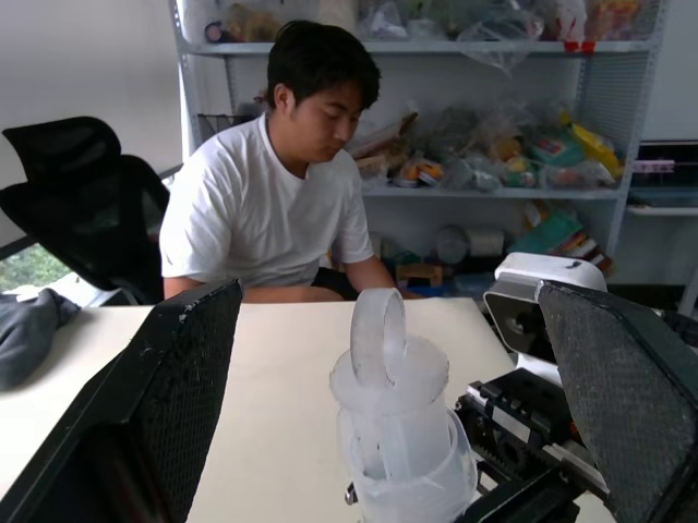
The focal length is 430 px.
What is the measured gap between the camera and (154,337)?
68mm

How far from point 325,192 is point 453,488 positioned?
910 mm

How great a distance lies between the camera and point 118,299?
3.340 ft

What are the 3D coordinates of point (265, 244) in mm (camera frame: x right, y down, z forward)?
(-186, -47, 942)

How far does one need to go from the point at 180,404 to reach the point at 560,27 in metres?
1.640

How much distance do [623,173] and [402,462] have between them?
5.557ft

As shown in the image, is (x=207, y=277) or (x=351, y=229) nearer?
(x=207, y=277)

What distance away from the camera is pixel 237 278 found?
3.157 feet

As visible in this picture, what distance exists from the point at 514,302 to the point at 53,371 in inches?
20.57

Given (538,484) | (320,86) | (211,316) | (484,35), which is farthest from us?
(484,35)

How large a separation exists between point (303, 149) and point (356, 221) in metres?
0.282

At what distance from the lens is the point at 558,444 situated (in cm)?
17.5

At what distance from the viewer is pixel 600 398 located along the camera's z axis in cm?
7.8

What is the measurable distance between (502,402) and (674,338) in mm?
134

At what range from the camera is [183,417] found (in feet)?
0.225

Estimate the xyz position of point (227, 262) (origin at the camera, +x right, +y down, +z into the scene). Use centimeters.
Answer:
(-26.4, -0.8, 92.0)

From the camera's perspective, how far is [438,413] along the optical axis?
0.136m

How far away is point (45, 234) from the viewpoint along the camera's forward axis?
916 millimetres

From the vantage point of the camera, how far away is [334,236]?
1102 millimetres

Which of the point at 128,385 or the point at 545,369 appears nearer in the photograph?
the point at 128,385

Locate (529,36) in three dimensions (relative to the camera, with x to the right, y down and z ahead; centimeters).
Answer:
(55.4, -71.4, 131.0)

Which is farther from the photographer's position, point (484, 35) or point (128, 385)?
point (484, 35)

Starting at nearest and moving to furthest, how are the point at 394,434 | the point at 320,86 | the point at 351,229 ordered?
the point at 394,434 < the point at 320,86 < the point at 351,229
